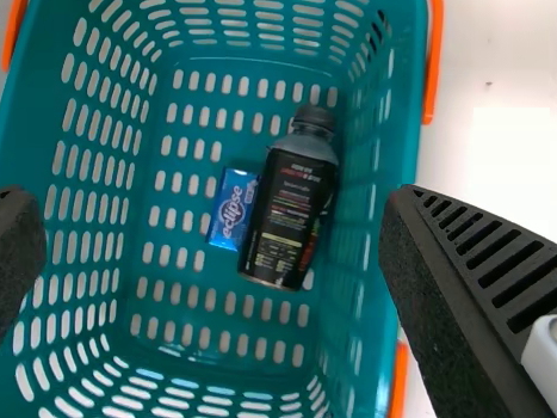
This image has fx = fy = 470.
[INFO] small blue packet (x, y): [231, 207]
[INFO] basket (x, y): [408, 69]
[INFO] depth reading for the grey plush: No grey plush visible
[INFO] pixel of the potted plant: Can't see any potted plant
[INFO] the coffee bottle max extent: 16 cm
